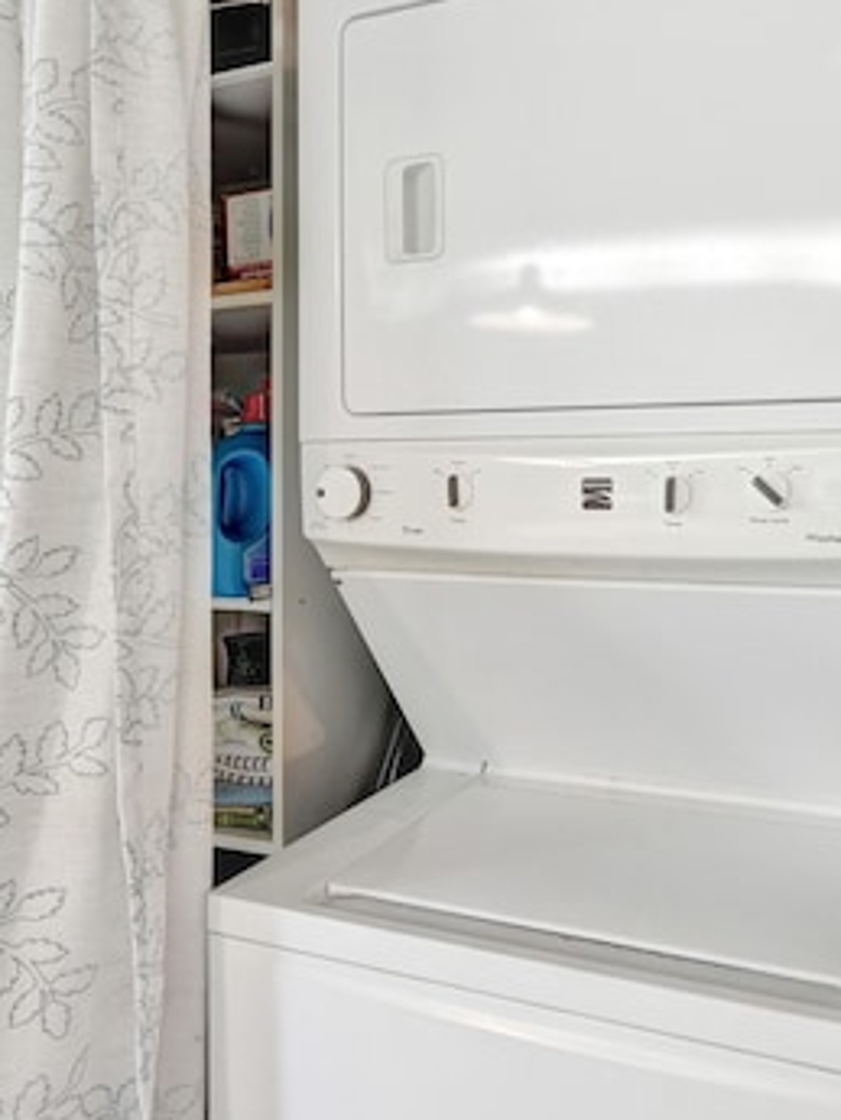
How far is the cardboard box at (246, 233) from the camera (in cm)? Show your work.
Edge pixels: (248, 191), (248, 278)
Real size ≈ 16.0 cm
Size in pixels = 278 - 191 = 87 px
Focal length ≈ 870 px
Distance = focal length · real size / size in pixels = 870 · 16.0 / 87 = 160.0 cm
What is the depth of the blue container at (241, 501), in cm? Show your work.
Edge pixels: (243, 424), (241, 599)
Real size ≈ 31.7 cm
Size in pixels = √((243 - 241)² + (599 - 424)²) = 175 px
Distance = focal length · real size / size in pixels = 870 · 31.7 / 175 = 157.6 cm
